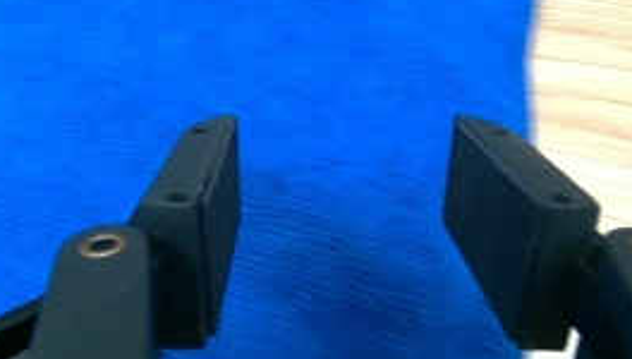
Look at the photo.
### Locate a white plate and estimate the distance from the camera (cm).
Not in this picture.

### Locate the fabric with one point.
(152,44)

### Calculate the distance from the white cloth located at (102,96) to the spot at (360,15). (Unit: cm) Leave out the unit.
White cloth not found.

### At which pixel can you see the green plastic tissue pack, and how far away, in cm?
Not visible.

